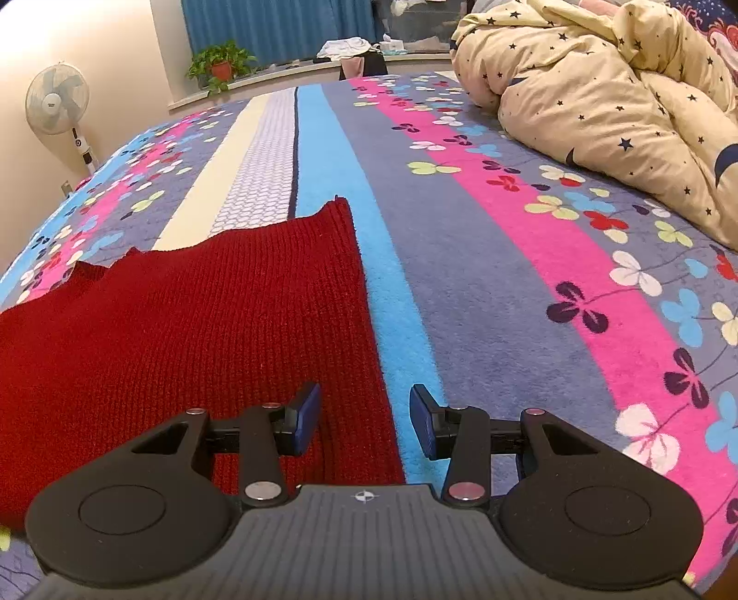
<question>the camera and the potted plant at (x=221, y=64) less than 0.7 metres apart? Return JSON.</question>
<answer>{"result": false}</answer>
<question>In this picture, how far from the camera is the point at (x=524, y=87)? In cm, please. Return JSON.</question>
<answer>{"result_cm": 47.8}</answer>
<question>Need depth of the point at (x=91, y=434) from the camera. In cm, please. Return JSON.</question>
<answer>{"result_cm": 14.2}</answer>
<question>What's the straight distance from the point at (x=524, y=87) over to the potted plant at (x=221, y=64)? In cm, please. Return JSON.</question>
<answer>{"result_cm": 193.9}</answer>
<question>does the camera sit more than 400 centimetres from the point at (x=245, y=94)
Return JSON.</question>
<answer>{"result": false}</answer>
